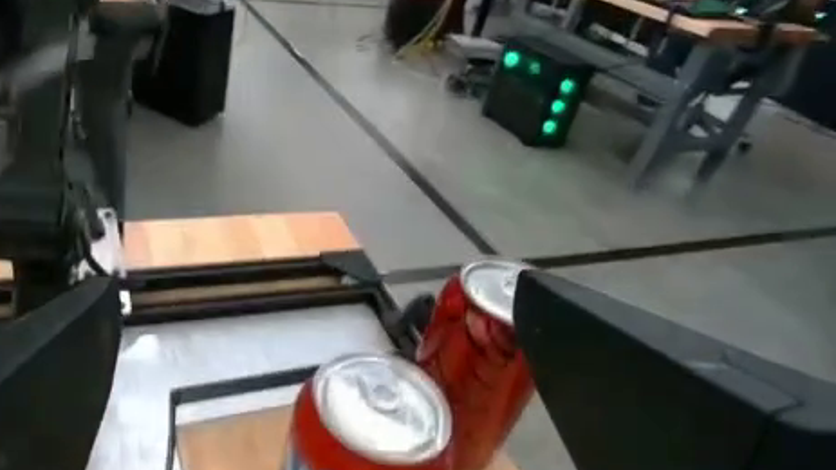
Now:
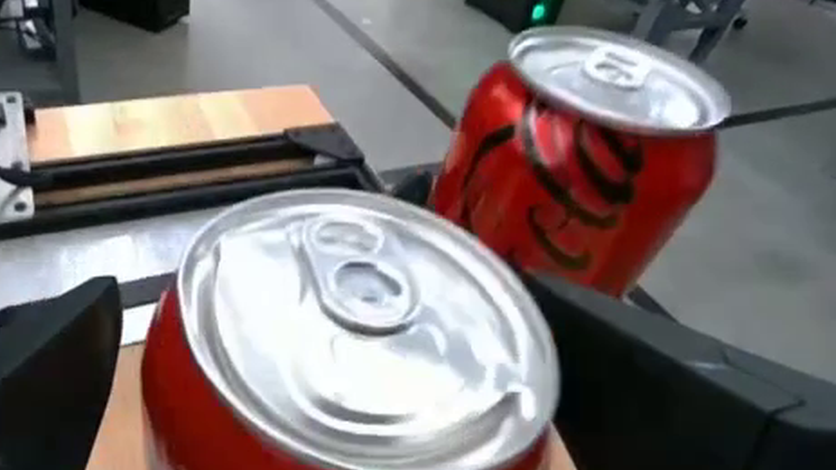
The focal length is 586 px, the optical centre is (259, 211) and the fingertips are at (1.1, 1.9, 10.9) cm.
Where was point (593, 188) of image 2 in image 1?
[497, 352]
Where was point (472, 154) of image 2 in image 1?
[441, 330]
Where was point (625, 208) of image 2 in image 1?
[513, 362]
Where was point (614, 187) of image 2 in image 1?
[507, 352]
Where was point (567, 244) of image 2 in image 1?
[486, 377]
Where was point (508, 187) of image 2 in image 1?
[458, 345]
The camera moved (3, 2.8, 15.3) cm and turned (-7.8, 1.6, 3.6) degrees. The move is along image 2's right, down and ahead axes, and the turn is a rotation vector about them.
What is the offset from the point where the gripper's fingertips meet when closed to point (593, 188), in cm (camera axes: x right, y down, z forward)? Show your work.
Match in image 1: (497, 352)
Lens distortion: small
Corrected for the turn = (497, 352) rotated by (7.8, -1.6, -3.6) degrees = (479, 255)
Shift in x = 479 - 593 = -114 px
Pixels from centre = 479 - 259 = 220 px
Depth = (focal length * move right - pixels from centre * move ahead) / shift = (586 * 3 - 220 * 15.3) / (-114) = (1758 - 3366) / (-114) = -1608 / (-114) = 14.1 cm
Right of the camera = (x - centre x) * depth / focal length = (593 - 259) * 14.1 / 586 = 8.0 cm
Down from the camera = (y - centre y) * depth / focal length = (188 - 211) * 14.1 / 586 = -0.6 cm
From the fingertips = (right, down, depth) - fingertips = (8.0, -0.6, 14.1) - (1.1, 1.9, 10.9) = (6.9, -2.5, 3.2) cm
Is that point where the fingertips would close? no
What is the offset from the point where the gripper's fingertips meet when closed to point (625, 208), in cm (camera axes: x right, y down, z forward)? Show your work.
Match in image 1: (513, 362)
Lens distortion: small
Corrected for the turn = (513, 362) rotated by (7.8, -1.6, -3.6) degrees = (494, 263)
Shift in x = 494 - 625 = -131 px
Pixels from centre = 494 - 259 = 235 px
Depth = (focal length * move right - pixels from centre * move ahead) / shift = (586 * 3 - 235 * 15.3) / (-131) = (1758 - 3595.5) / (-131) = -1837.5 / (-131) = 14.0 cm
Right of the camera = (x - centre x) * depth / focal length = (625 - 259) * 14.0 / 586 = 8.7 cm
Down from the camera = (y - centre y) * depth / focal length = (208 - 211) * 14.0 / 586 = -0.1 cm
From the fingertips = (right, down, depth) - fingertips = (8.7, -0.1, 14.0) - (1.1, 1.9, 10.9) = (7.6, -2.0, 3.1) cm
Is that point where the fingertips would close? no
